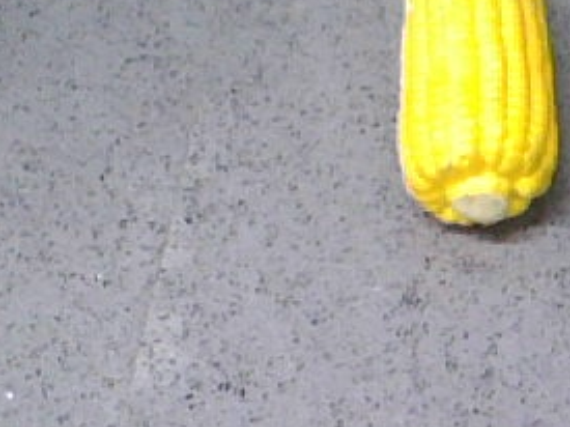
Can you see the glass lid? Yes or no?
No.
Would the corn be more than 0.1 m from the camera in this shot? Yes or no?
Yes.
What's the camera depth reading for the point at (191, 175)?
About 0.365 m.
Check whether the distance from the camera to the point at (241, 235) exceeds 0.86 m. Yes or no?
No.
